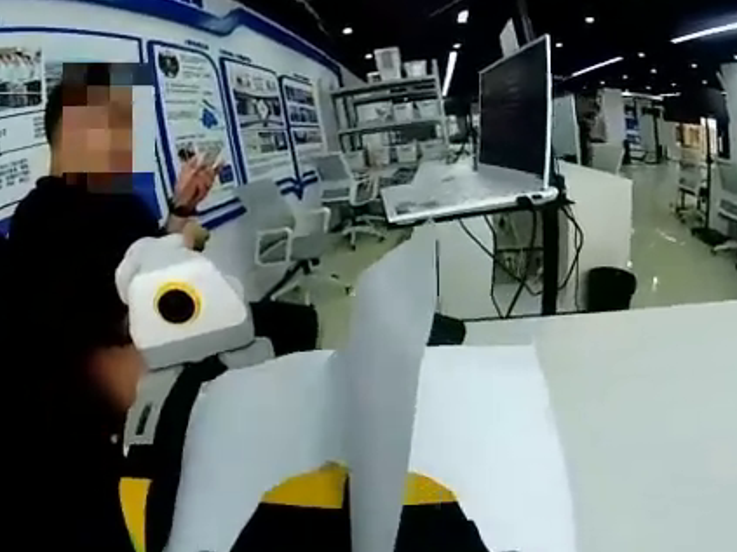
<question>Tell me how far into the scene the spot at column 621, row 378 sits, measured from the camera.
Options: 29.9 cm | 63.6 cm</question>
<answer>29.9 cm</answer>
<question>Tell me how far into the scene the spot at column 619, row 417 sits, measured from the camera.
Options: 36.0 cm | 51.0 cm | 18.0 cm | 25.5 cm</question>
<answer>25.5 cm</answer>
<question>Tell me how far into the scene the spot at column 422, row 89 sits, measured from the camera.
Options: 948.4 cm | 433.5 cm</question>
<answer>433.5 cm</answer>
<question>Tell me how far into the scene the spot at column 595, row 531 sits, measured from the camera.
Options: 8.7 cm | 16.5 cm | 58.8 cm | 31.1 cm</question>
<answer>16.5 cm</answer>
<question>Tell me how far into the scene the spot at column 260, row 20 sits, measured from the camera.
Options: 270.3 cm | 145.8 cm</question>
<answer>270.3 cm</answer>
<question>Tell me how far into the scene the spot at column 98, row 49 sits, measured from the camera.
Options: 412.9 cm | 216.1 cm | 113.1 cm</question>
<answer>113.1 cm</answer>
